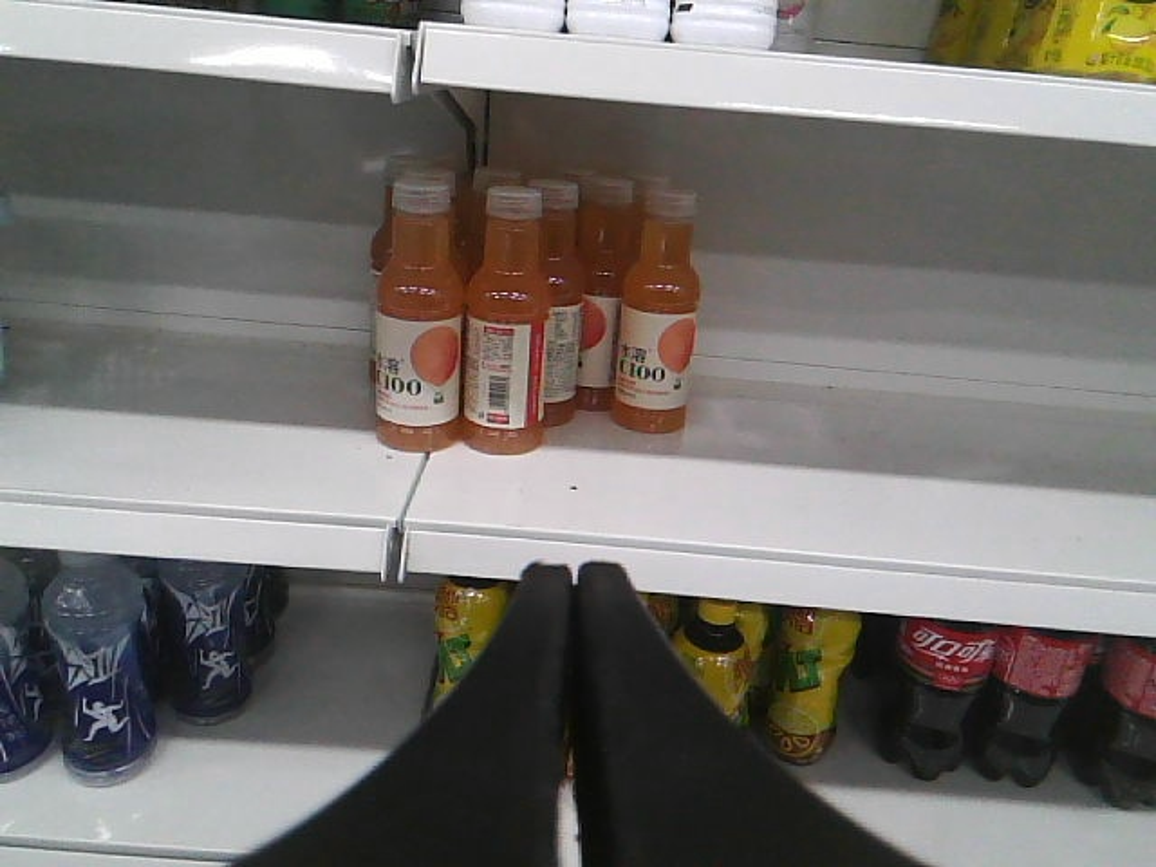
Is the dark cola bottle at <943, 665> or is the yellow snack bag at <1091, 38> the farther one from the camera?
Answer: dark cola bottle
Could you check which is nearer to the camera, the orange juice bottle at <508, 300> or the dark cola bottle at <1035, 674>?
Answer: orange juice bottle
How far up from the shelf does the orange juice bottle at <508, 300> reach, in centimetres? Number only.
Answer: 19.0
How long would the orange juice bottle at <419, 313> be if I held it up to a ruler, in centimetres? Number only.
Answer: 20.1
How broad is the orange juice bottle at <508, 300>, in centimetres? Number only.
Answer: 5.8
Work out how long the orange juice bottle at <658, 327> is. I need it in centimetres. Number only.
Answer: 19.7
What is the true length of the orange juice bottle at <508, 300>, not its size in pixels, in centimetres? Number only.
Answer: 19.8
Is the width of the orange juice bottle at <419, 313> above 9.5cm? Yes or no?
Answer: no
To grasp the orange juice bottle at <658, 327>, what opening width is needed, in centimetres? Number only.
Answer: 5.6
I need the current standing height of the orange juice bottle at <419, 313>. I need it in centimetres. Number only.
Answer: 19.1
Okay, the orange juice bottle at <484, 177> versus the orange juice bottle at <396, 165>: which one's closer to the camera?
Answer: orange juice bottle at <484, 177>
